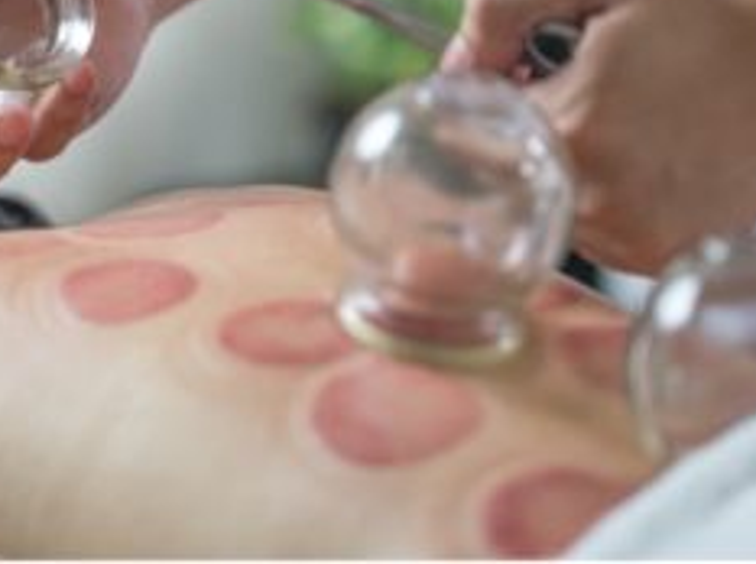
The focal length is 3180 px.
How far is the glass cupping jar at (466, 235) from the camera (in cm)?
93.0
